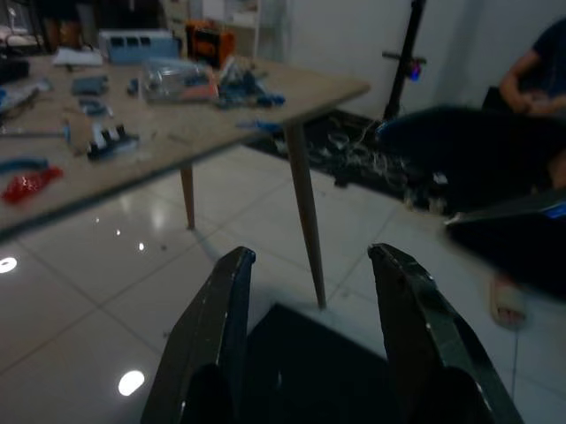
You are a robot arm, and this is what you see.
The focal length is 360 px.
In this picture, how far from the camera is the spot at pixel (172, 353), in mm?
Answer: Around 71 mm
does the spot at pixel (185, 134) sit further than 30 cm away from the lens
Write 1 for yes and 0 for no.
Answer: 1
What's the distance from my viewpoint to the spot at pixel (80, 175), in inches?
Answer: Around 15.8 in
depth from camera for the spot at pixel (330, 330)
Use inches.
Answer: Around 41.6 in
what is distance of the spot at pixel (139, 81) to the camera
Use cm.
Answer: Around 73.8 cm
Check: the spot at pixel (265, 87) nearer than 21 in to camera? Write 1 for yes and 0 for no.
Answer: 0
